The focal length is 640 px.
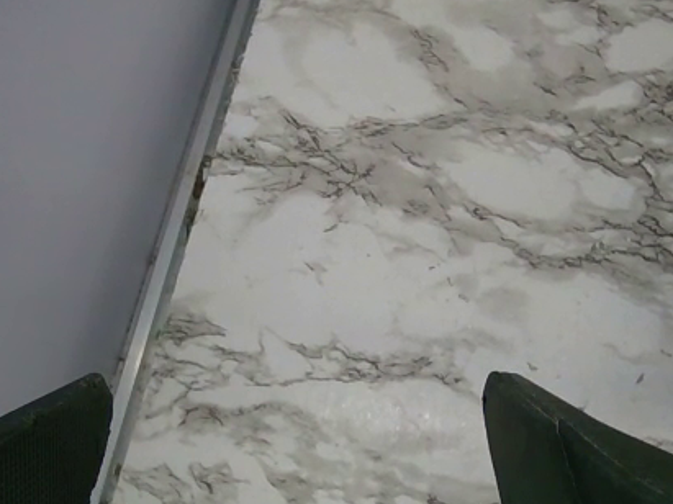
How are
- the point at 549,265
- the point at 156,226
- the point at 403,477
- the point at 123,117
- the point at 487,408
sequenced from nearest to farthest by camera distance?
1. the point at 487,408
2. the point at 403,477
3. the point at 549,265
4. the point at 123,117
5. the point at 156,226

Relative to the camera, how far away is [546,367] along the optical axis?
34.5 cm

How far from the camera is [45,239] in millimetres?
345

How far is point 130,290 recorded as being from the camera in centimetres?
43.6

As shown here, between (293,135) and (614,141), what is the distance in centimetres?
19.8

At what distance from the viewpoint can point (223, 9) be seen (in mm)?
494

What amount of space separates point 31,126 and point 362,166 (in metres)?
0.190

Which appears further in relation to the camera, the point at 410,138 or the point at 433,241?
the point at 410,138

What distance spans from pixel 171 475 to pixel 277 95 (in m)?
0.254

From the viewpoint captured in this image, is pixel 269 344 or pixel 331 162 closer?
pixel 269 344

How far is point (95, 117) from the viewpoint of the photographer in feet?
1.216

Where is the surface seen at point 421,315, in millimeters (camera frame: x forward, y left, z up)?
(367, -49, -36)

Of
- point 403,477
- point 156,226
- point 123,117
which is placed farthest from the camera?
point 156,226

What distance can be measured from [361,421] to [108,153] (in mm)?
218

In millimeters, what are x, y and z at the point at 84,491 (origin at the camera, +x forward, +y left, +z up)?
(127, 52, -49)

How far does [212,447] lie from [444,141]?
9.15 inches

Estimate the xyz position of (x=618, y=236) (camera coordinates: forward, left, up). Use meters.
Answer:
(0.367, -0.160, 0.009)

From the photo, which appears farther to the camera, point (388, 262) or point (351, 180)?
point (351, 180)

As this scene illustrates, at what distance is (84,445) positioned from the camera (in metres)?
0.128

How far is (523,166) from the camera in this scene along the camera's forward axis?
0.393m

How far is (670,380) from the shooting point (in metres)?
0.332

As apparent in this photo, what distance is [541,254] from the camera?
0.370 meters

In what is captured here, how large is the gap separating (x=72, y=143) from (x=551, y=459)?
0.322 m
